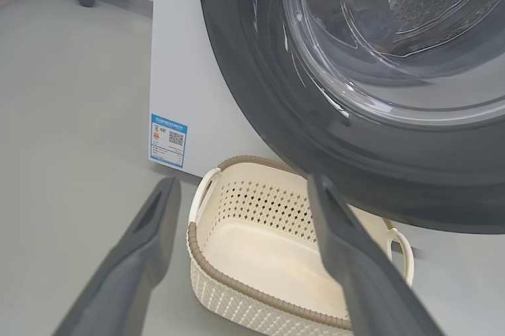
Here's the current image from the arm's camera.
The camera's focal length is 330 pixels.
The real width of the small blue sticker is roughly 6.0 centimeters.
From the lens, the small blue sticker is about 53.2 centimeters away.
